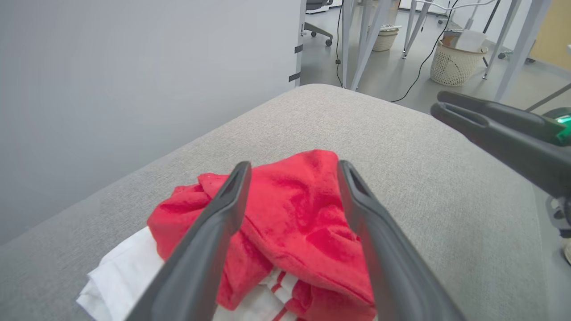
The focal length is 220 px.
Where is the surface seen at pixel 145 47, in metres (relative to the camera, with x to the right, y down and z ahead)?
(-0.263, -0.200, 0.400)

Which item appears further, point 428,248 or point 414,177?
point 414,177

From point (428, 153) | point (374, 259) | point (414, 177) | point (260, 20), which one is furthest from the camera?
point (260, 20)

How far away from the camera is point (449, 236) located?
0.829 ft

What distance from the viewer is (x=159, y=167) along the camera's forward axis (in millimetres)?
300

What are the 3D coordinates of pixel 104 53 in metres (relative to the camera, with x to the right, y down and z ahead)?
(-0.311, -0.171, 0.359)

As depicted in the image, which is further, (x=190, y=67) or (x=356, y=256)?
(x=190, y=67)

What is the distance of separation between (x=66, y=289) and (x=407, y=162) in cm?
43.1

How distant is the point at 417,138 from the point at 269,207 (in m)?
0.38

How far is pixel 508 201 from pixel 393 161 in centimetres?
16.9

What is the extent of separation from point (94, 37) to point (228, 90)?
296 millimetres

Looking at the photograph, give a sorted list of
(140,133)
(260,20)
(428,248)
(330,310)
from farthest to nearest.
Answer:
1. (260,20)
2. (140,133)
3. (428,248)
4. (330,310)

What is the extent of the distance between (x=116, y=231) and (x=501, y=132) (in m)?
0.36

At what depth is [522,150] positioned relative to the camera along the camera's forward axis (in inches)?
6.26

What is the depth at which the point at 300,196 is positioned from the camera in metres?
0.17

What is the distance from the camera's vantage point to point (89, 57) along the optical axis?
1.139 ft

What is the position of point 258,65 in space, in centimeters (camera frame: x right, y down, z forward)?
(-7.7, -25.5, 62.9)

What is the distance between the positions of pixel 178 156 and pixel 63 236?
15.3 cm

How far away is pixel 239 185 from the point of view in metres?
0.08

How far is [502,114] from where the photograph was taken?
16.2 cm

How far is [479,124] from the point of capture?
171 mm

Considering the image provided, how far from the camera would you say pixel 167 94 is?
47.5 cm

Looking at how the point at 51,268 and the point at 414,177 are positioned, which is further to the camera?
the point at 414,177
